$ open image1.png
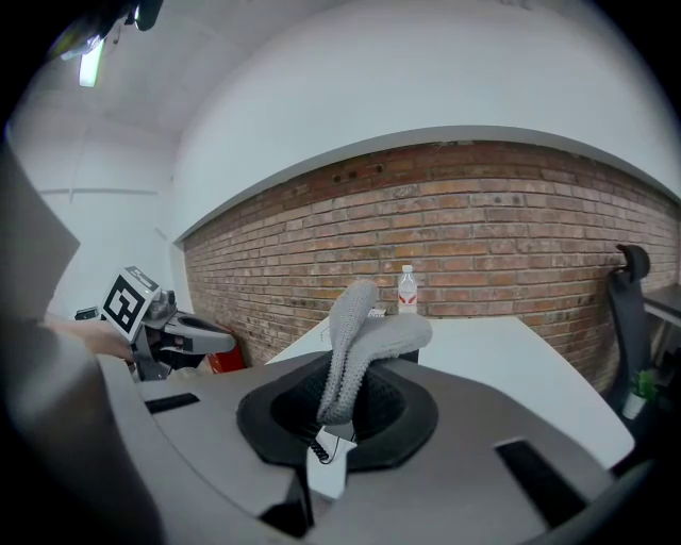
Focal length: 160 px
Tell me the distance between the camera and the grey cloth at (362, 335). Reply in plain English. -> Around 100 mm.
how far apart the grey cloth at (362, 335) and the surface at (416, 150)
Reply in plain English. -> Close to 735 mm.
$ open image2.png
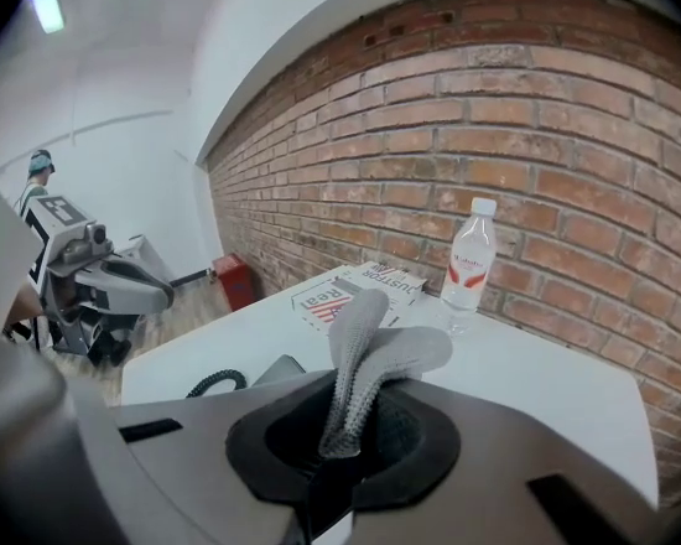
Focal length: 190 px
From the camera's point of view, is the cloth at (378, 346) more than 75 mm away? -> Yes.
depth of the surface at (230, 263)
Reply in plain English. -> Somewhere near 1219 mm.
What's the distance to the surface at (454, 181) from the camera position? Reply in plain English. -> I'd say 302 mm.
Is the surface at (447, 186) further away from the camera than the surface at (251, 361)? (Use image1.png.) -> No.
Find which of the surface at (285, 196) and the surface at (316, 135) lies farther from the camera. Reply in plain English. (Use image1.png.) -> My answer is the surface at (285, 196).
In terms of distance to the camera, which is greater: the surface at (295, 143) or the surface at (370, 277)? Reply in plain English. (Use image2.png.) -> The surface at (295, 143) lies farther out.
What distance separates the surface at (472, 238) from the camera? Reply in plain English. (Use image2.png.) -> Its depth is about 215 mm.
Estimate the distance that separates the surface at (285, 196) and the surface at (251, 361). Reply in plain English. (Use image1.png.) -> It's about 1359 mm.
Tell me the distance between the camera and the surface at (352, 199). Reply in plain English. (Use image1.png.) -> Roughly 664 mm from the viewpoint.
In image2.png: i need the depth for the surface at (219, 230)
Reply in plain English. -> The depth is 2058 mm.
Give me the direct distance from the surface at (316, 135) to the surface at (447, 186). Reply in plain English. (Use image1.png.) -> ~555 mm
